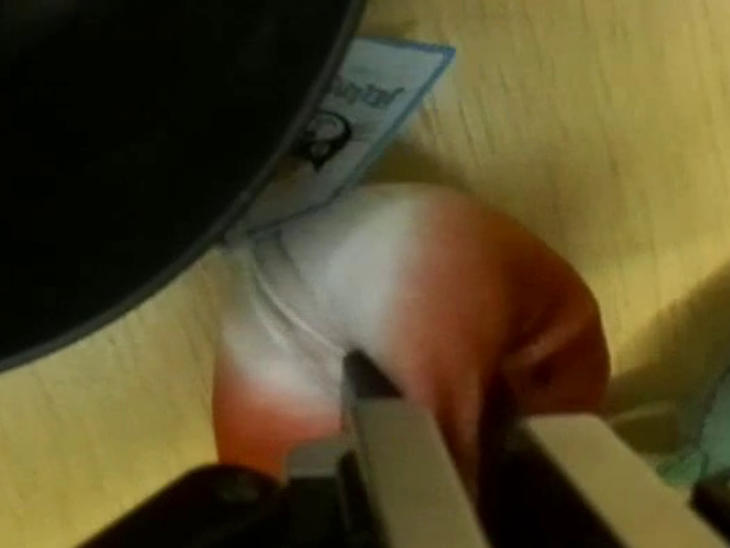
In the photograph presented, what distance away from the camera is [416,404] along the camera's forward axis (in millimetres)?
146

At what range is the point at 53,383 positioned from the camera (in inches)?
8.60

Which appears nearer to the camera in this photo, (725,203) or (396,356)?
(396,356)

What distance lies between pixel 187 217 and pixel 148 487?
3.64 inches

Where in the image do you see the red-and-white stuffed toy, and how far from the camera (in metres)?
[422, 295], 0.157 metres

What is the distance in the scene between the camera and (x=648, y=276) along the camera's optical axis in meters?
0.223

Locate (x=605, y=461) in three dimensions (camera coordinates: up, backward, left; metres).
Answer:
(-0.023, -0.130, -0.029)

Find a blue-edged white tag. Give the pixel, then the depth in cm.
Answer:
(359,124), 20.0 cm

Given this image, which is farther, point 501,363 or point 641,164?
point 641,164

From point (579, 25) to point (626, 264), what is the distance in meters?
0.051

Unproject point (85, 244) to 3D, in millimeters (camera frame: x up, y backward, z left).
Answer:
(5, -170, 48)

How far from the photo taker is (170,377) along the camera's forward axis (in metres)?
0.220

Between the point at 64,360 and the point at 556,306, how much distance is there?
0.111 metres

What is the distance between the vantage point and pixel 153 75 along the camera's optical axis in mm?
183

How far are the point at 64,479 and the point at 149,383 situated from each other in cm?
3.2

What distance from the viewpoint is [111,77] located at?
187 millimetres

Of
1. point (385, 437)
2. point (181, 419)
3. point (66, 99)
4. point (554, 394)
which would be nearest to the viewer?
point (385, 437)

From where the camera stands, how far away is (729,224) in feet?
0.725

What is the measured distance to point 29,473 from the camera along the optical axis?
22.5cm

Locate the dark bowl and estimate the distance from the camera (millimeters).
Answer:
[123, 138], 182 millimeters
